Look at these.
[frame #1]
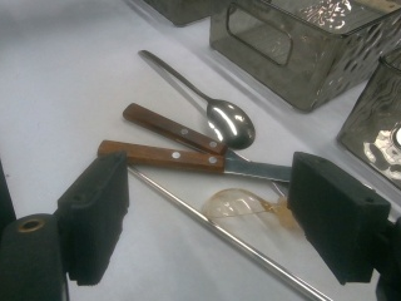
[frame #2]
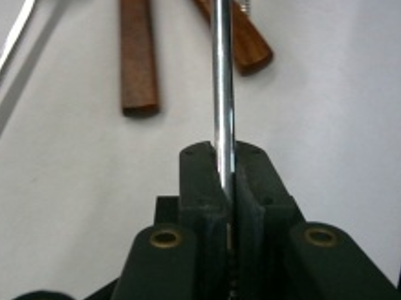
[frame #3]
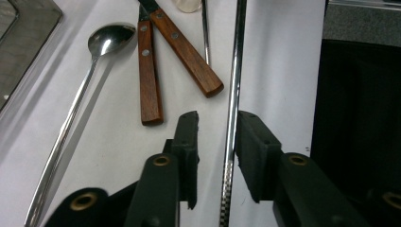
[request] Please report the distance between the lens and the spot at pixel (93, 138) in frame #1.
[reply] 23.0cm
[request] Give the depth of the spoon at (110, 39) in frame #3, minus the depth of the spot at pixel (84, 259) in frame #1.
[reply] 11.1cm
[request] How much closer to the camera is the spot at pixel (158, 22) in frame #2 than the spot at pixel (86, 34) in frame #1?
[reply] 15.9cm
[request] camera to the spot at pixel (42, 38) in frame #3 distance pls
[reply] 18.9cm
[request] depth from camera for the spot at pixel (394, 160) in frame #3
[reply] 18.0cm
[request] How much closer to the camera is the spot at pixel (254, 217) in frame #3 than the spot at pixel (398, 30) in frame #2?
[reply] 5.0cm
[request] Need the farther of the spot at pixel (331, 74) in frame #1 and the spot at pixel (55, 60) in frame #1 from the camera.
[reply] the spot at pixel (55, 60) in frame #1
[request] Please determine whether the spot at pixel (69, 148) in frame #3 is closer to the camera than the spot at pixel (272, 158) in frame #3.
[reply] no
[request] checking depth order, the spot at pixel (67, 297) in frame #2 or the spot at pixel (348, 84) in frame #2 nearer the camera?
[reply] the spot at pixel (67, 297) in frame #2
